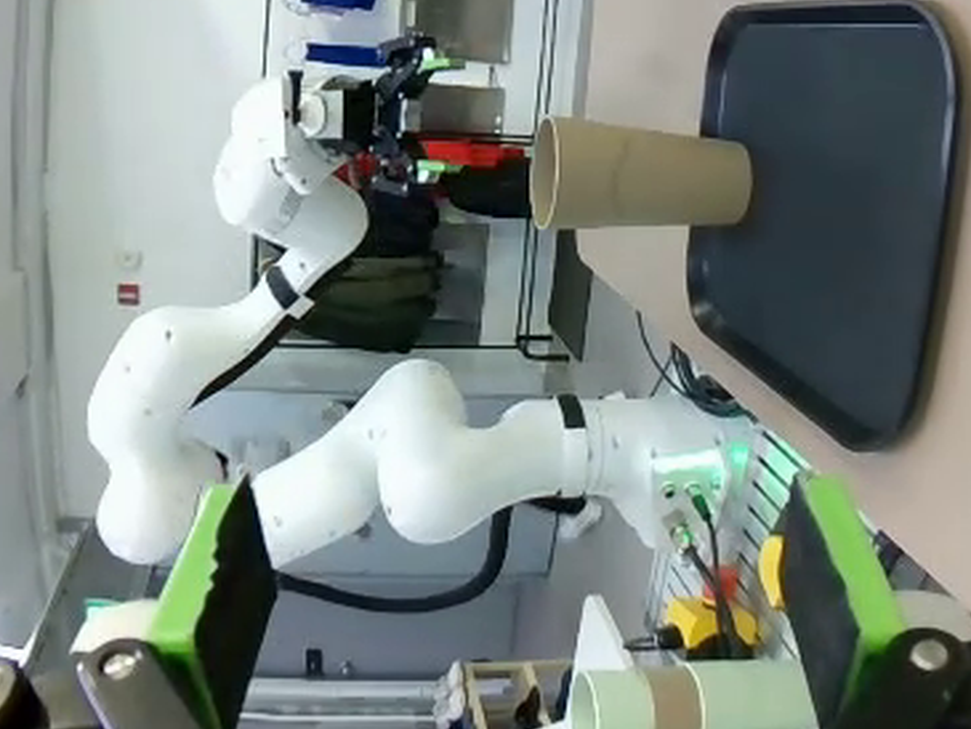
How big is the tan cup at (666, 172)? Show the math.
True size ≈ 16.8 cm
Edges: (533, 172), (748, 172)
Size in the image = 748 − 533 = 215 px
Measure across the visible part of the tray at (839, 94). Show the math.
True size ≈ 26.5 cm
Edges: (802, 411), (842, 3)
Size in the image = √((842 − 802)² + (411 − 3)²) = 410 px
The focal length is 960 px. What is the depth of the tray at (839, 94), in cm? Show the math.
Distance = focal length × true size / size in the image = 960 × 26.5 / 410 = 62.0 cm
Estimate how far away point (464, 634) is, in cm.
502.9
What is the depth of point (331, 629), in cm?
497.4
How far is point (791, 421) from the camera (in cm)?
63.3
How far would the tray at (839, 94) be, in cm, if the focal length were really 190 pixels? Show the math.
Distance = focal length × true size / size in the image = 190 × 26.5 / 410 = 12.3 cm
